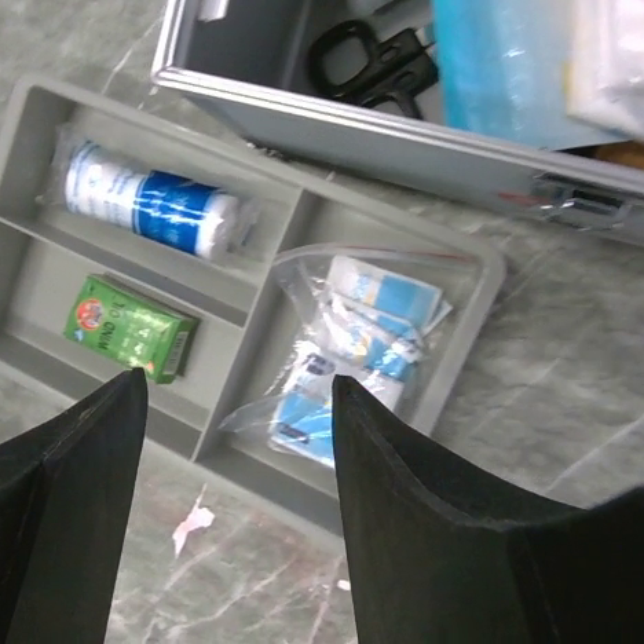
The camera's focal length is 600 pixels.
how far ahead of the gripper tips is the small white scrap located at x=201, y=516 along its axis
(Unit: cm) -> approx. 3.6 centimeters
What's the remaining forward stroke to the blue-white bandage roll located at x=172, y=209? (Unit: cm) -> approx. 12.4 centimeters
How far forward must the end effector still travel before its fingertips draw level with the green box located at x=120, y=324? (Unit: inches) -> approx. 3.9 inches
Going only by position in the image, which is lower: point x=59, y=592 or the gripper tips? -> point x=59, y=592
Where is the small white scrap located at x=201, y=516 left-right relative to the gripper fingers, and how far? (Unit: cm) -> 2.4 centimeters left
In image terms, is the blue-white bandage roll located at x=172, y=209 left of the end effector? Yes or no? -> yes
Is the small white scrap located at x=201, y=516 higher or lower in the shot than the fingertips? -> lower
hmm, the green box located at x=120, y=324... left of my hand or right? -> left
